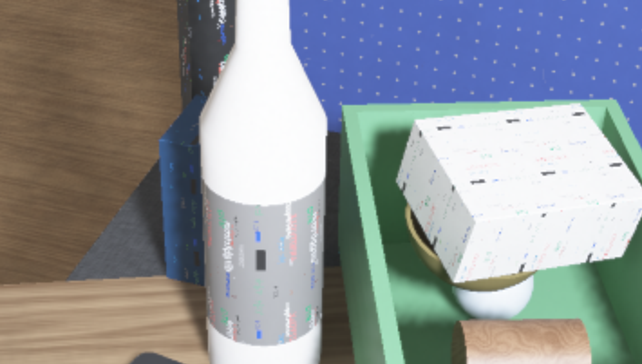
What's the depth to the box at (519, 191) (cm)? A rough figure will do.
80 centimeters
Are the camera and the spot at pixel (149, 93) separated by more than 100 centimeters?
yes
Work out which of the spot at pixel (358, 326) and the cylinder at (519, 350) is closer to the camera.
the cylinder at (519, 350)
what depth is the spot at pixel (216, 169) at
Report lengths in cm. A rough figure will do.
77 centimeters
